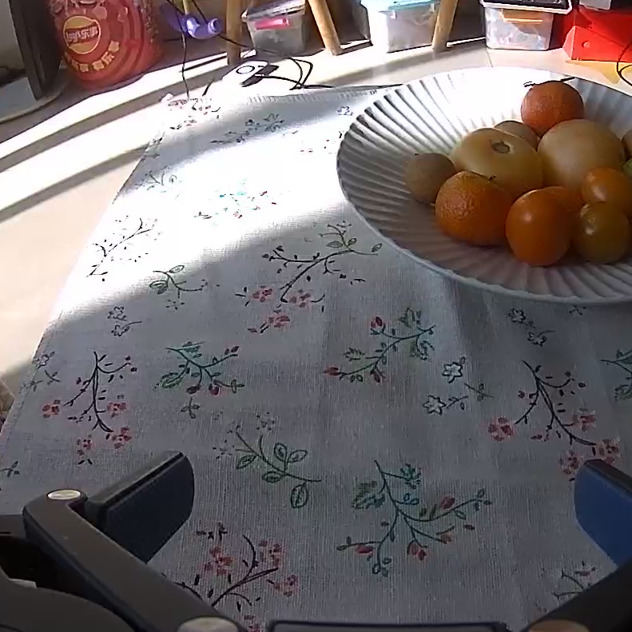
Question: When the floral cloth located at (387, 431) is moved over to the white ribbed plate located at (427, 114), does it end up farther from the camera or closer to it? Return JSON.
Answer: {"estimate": "farther"}

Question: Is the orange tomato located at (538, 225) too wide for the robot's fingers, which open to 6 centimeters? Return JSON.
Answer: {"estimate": false}

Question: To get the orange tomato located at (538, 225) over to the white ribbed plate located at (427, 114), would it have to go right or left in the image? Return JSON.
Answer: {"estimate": "left"}

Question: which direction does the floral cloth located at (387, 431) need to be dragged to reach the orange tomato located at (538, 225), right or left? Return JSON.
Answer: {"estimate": "right"}

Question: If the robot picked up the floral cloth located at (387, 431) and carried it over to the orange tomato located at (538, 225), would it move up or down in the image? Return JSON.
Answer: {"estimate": "up"}

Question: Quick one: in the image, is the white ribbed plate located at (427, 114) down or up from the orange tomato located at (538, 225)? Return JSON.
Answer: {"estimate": "up"}

